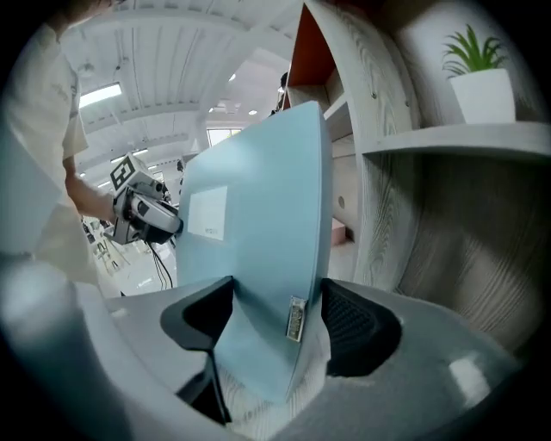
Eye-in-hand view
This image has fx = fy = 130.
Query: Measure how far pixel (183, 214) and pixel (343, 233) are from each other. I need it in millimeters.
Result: About 438 millimeters.
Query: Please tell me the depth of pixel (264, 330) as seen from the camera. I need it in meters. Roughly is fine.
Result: About 0.08 meters.
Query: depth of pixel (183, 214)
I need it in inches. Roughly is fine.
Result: About 6 inches.
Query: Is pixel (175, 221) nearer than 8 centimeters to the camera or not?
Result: No.
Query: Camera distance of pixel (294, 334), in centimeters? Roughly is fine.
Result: About 7 centimeters.
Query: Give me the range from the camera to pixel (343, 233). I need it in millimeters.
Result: About 406 millimeters.
